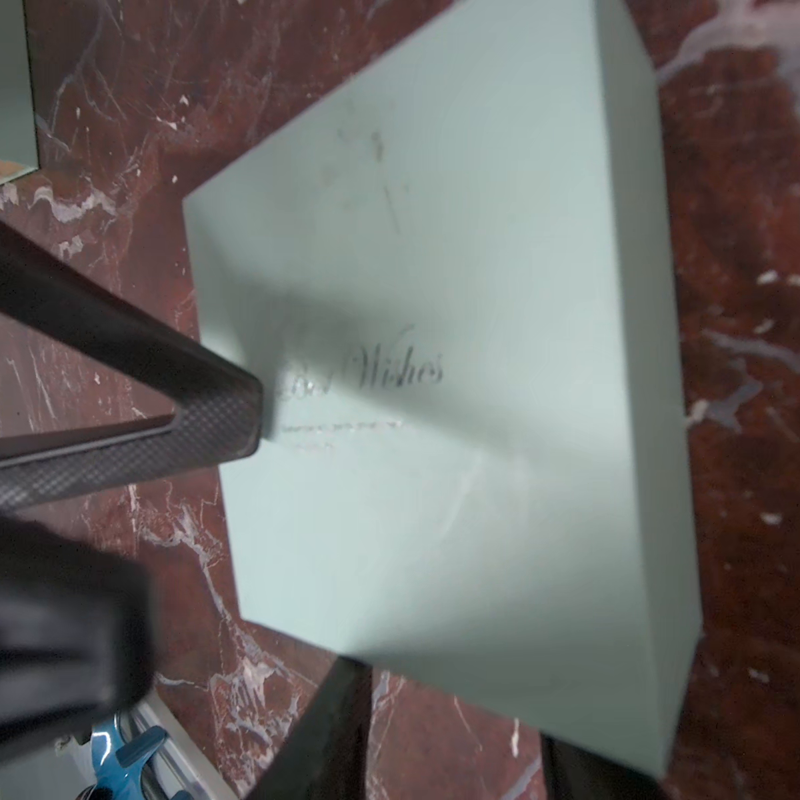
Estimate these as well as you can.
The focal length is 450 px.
What distance lies between the box seen at (431, 257) and the tips of the gripper? (in metres) Leave out the unit. 0.076
